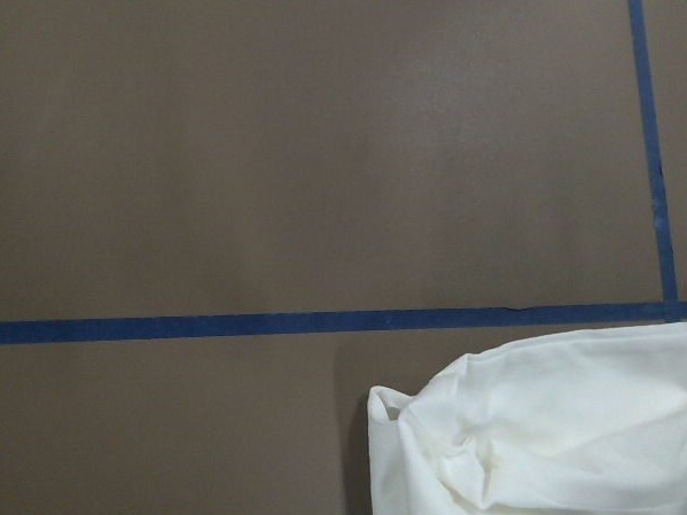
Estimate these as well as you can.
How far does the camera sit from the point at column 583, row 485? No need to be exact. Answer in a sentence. In this image, the depth of the point at column 583, row 485 is roughly 25cm.
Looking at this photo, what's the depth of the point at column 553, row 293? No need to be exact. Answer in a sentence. In camera coordinates, the point at column 553, row 293 has a depth of 28cm.
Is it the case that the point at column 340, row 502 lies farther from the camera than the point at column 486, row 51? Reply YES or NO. NO
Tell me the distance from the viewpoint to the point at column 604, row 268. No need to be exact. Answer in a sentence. The point at column 604, row 268 appears at a camera distance of 29cm.
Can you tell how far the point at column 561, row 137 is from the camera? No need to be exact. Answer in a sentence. In this image, the depth of the point at column 561, row 137 is roughly 30cm.
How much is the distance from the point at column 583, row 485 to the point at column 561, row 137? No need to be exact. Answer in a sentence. The distance of the point at column 583, row 485 from the point at column 561, row 137 is about 18cm.
